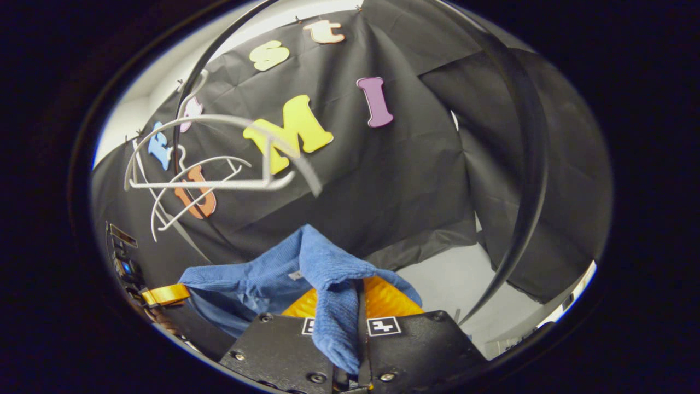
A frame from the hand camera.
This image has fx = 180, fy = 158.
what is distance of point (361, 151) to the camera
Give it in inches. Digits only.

29.5

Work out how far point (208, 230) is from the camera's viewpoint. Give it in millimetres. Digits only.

727

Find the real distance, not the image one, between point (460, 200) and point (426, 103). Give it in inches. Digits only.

26.2

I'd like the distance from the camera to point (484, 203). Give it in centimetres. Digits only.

75.8

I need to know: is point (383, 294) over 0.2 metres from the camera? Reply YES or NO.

NO.

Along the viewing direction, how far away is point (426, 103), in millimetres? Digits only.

671

